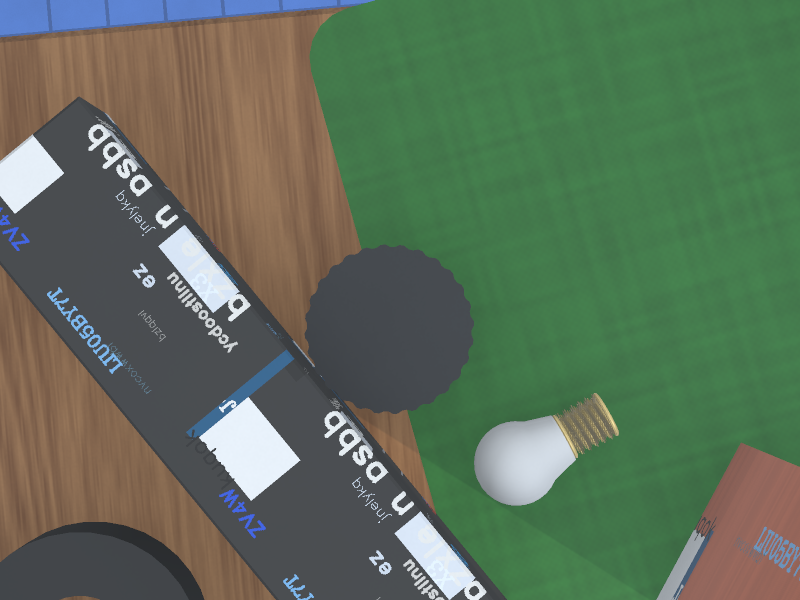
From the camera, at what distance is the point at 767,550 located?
1.111 feet

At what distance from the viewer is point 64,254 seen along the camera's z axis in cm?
36.9

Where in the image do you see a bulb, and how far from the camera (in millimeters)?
(538,451), 387 millimeters

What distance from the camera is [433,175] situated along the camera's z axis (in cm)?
40.8

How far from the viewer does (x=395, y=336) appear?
1.276ft

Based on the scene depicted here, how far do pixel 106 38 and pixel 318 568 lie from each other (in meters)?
0.162

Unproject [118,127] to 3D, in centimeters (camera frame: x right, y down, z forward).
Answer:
(-8.0, -4.9, 40.7)

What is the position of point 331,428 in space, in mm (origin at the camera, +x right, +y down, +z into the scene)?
(-18, 33, 369)

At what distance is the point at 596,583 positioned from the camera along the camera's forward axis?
0.408 meters

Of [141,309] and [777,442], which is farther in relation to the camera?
[777,442]

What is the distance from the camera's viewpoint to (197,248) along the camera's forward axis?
369 millimetres

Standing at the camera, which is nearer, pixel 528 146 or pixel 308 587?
pixel 308 587

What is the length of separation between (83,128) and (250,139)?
0.181ft

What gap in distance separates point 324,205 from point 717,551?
14.4cm

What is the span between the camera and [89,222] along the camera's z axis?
369mm

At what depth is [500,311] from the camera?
40.8cm

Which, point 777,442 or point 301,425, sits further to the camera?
point 777,442

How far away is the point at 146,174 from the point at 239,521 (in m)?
0.095
